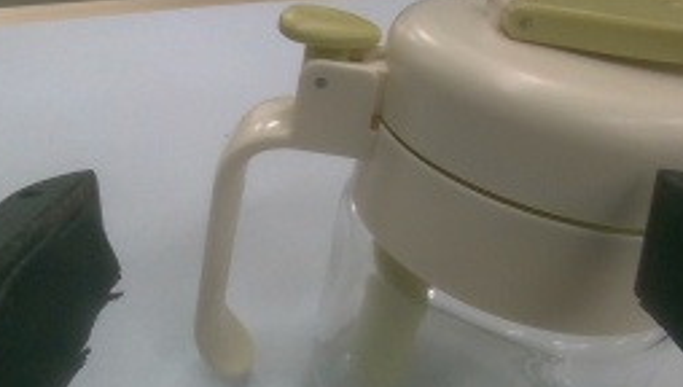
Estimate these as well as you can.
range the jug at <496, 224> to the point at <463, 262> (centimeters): 1
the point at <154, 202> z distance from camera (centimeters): 25
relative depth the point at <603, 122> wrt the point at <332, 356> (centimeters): -9
